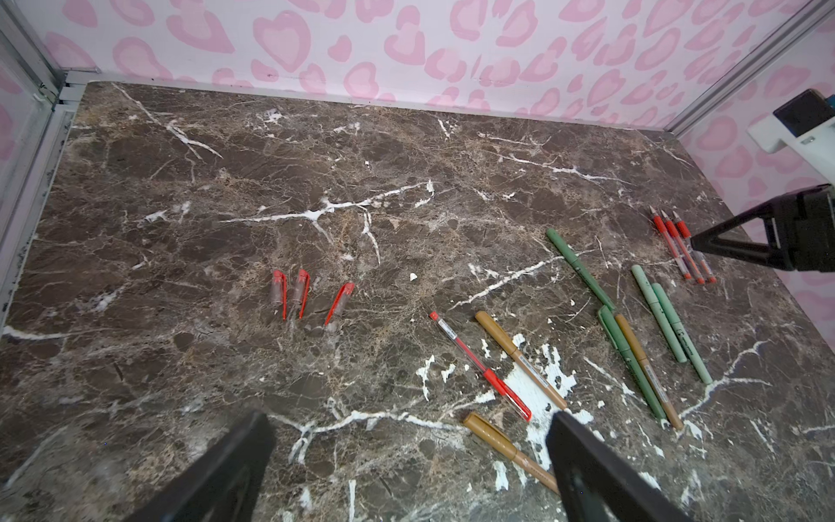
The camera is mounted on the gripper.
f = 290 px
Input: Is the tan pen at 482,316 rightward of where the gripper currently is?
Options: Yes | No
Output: Yes
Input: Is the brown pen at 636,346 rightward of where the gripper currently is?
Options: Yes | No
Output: Yes
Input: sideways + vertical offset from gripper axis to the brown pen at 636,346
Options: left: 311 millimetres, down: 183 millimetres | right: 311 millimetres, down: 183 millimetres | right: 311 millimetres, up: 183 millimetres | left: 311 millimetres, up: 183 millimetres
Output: right: 311 millimetres, down: 183 millimetres
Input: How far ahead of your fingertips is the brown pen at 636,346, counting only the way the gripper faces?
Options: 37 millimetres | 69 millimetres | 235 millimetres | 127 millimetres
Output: 235 millimetres
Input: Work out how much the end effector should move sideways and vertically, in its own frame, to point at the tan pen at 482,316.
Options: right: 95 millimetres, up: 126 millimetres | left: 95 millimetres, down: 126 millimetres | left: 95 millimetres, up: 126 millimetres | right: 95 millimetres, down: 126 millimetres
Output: right: 95 millimetres, down: 126 millimetres
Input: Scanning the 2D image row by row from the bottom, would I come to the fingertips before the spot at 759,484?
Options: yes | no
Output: no
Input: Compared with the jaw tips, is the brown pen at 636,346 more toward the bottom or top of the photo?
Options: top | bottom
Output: top
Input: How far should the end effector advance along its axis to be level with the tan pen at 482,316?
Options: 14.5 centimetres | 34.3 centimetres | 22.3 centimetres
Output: 22.3 centimetres
